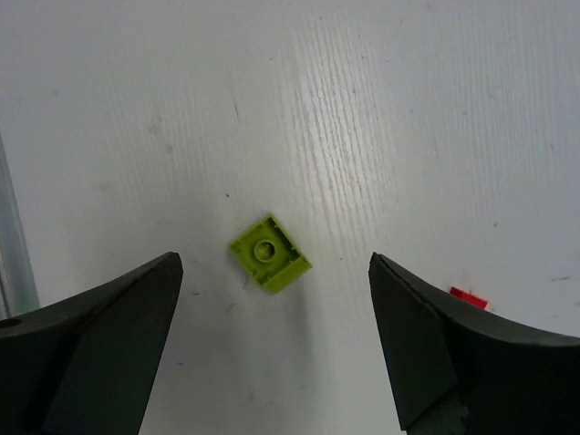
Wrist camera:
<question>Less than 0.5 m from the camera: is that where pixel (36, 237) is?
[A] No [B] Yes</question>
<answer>[B]</answer>
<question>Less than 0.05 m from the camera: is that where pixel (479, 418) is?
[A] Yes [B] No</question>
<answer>[B]</answer>
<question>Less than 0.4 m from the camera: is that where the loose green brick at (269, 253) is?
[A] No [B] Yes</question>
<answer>[B]</answer>
